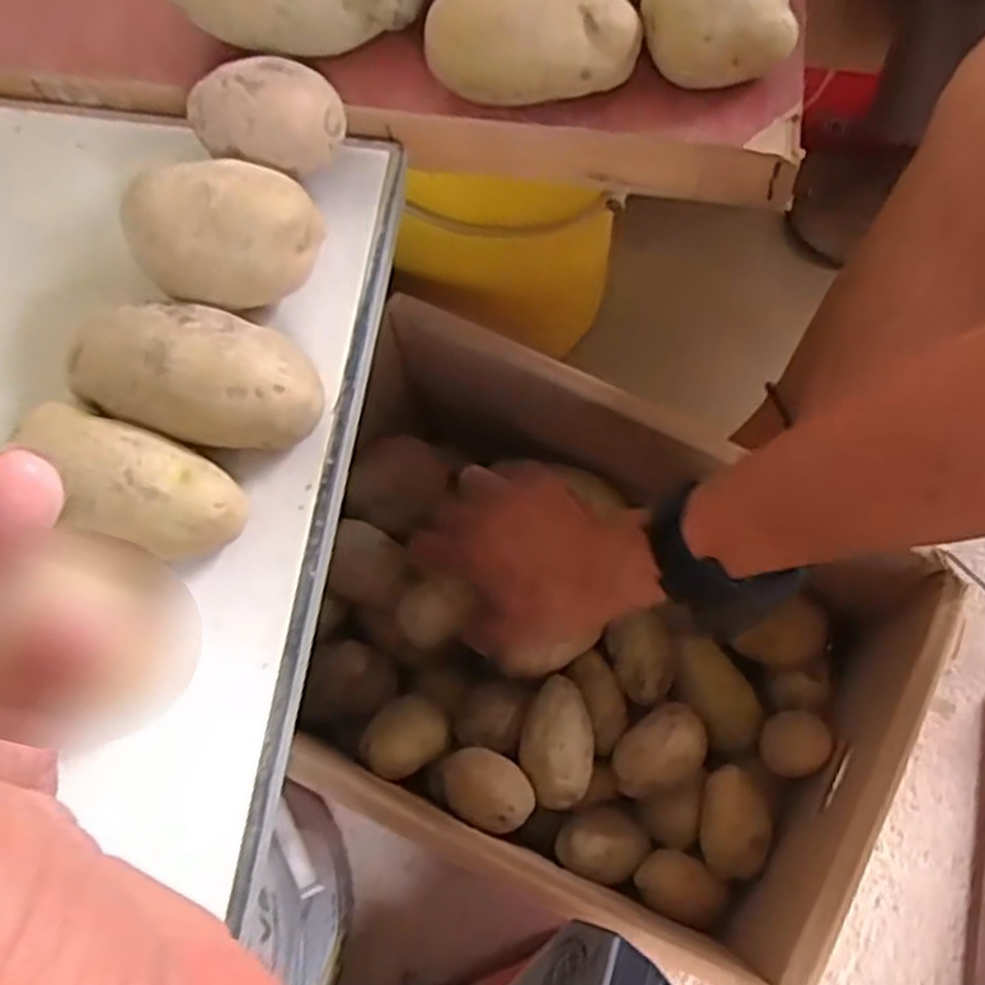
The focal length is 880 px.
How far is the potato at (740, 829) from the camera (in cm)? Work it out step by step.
Endpoints: (740, 766), (732, 881)
Physical span: about 8.0 cm
Span in pixels = sqrt((740 - 732)^2 + (881 - 766)^2) = 115 px
Distance = focal length * physical span / span in pixels = 880 * 8.0 / 115 = 61.2 cm
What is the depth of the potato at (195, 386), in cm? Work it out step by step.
Endpoints: (79, 331), (321, 417)
Physical span: about 9.9 cm
Span in pixels = sqrt((321 - 79)^2 + (417 - 331)^2) = 257 px
Distance = focal length * physical span / span in pixels = 880 * 9.9 / 257 = 33.9 cm
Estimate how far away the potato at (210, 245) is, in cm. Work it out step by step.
Endpoints: (123, 232), (325, 232)
Physical span: about 8.2 cm
Span in pixels = 325 - 123 = 202 px
Distance = focal length * physical span / span in pixels = 880 * 8.2 / 202 = 35.7 cm
